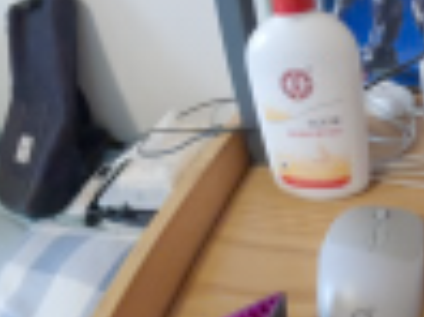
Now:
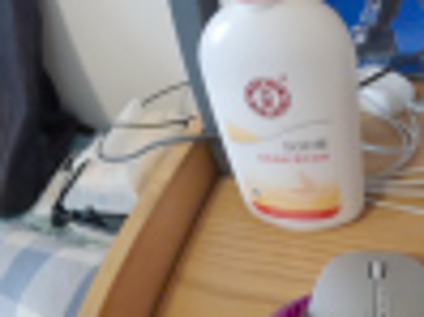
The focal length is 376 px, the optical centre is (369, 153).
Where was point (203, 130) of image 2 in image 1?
[241, 123]
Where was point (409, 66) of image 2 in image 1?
[408, 79]
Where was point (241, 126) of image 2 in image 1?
[276, 108]
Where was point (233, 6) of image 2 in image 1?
[271, 20]
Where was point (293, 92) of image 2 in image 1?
[316, 79]
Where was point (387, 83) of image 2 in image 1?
[391, 92]
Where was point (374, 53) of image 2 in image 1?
[380, 68]
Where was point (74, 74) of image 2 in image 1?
[109, 93]
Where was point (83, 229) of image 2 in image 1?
[117, 225]
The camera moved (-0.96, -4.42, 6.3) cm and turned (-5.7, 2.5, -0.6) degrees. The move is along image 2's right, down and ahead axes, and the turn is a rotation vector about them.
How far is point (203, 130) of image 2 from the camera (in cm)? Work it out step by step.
Same point in image 1: (241, 123)
Lens distortion: too large to triangulate
Estimated depth ~ 26.3 cm
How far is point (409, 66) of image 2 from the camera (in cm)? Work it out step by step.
Same point in image 1: (408, 79)
Lens distortion: small
Corrected for the turn = (408, 79) rotated by (5.7, -2.5, 0.6) degrees = (393, 40)
Parallax in y = 40 - 66 = -26 px
Pixels from centre = 40 - 153 = -113 px
Depth = (focal length * move down - pixels from centre * move ahead) / parallax = (376 * (-4.42) - (-113) * 6.3) / (-26) = (-1661.92 - (-711.9)) / (-26) = -950.02 / (-26) = 36.5 cm
